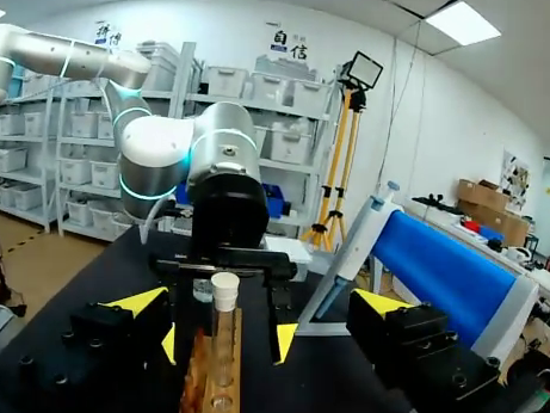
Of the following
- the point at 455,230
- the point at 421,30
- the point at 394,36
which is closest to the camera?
the point at 455,230

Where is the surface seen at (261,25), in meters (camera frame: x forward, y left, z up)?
(2.030, 0.106, 1.791)

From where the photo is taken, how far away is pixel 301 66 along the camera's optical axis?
2170 millimetres

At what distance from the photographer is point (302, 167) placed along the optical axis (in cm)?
185.3

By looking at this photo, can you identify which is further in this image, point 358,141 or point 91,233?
point 358,141

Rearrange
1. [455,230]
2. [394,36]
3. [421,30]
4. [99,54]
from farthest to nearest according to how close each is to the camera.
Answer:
[394,36] → [421,30] → [455,230] → [99,54]

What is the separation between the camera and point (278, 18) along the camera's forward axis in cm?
202.3

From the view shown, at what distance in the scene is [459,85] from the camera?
7.839 feet

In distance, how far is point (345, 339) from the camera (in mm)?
421

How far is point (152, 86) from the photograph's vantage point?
1622mm

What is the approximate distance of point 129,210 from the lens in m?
0.366

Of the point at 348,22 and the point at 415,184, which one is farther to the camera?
the point at 415,184

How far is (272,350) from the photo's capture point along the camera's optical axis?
0.652 feet

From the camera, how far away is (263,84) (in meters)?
1.729

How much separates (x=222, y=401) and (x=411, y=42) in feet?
10.871

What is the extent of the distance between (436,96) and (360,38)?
1.162 metres

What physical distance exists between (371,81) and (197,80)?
1.442 m

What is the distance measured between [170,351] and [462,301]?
251 millimetres

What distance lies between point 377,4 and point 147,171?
100.26 inches

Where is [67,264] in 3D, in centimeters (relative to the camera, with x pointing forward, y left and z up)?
(145.0, 163.1, -46.8)

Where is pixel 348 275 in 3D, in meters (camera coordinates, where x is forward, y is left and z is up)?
(0.327, -0.102, -0.094)

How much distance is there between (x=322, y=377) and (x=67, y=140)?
2.437 metres
